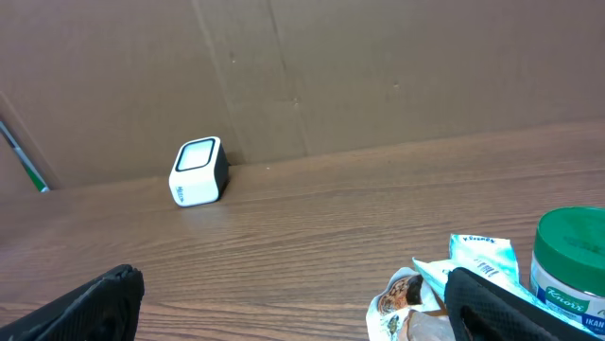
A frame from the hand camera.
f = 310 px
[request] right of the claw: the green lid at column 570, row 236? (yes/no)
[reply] Yes.
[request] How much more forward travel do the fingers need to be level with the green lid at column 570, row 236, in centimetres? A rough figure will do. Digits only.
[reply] 10
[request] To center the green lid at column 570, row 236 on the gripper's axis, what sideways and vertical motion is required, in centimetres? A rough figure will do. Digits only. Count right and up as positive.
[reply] (19, -6)
